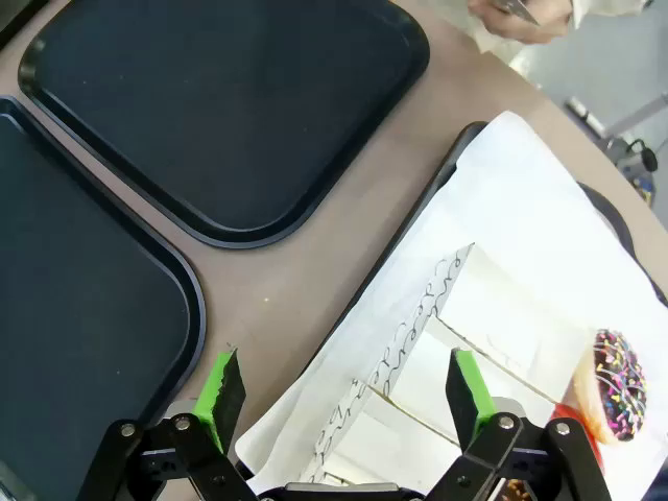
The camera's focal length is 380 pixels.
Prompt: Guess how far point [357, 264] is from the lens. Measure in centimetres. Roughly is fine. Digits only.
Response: 26

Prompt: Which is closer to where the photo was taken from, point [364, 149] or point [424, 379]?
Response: point [424, 379]

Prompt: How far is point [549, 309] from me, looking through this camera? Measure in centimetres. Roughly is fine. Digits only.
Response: 22

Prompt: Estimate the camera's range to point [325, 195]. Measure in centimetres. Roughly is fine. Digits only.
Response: 26

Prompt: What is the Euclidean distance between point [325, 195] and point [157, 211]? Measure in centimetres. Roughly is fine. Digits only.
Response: 12

